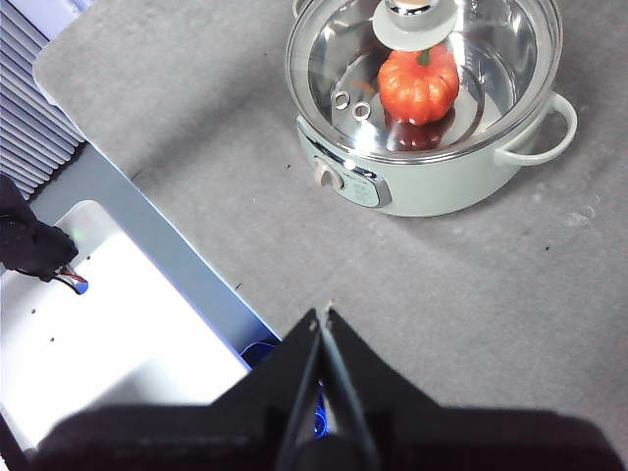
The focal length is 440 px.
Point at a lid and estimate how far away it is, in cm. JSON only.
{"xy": [500, 51], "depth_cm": 45.5}
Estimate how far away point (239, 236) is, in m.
0.523
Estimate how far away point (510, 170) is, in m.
0.414
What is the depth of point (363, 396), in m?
0.082
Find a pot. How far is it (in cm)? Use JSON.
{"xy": [397, 171], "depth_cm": 38.2}
